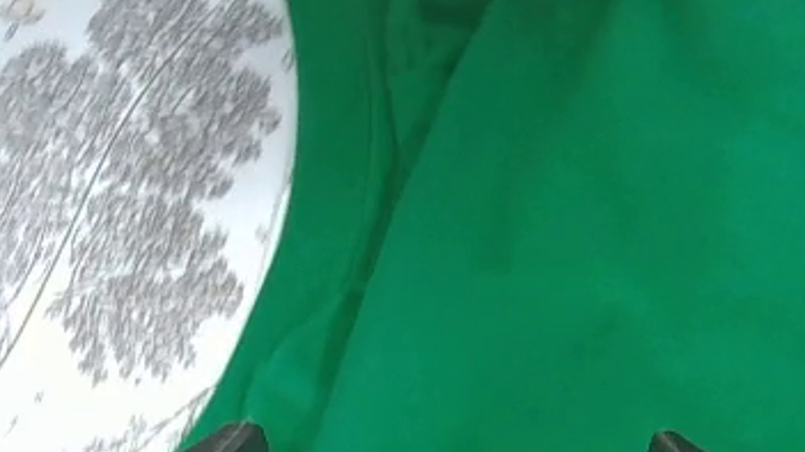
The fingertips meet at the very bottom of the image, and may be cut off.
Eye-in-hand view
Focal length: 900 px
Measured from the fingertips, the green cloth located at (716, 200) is 114 mm away.
